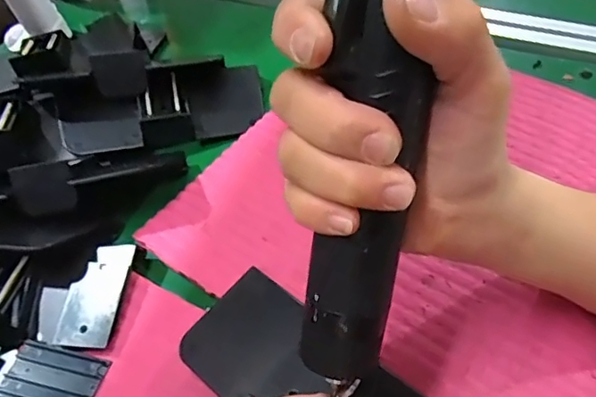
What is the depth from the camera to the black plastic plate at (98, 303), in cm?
35.1
